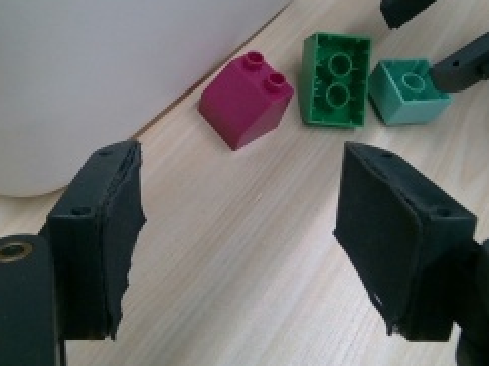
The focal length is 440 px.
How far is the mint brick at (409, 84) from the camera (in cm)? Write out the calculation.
Actual size ≈ 3.8 cm
Endpoints: (409, 59), (409, 123)
Size in the image = 123 - 59 = 64 px
Distance = focal length * actual size / size in the image = 440 * 3.8 / 64 = 26.1 cm
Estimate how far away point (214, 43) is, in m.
0.220
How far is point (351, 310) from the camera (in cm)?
18.6
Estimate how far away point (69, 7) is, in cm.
12.2
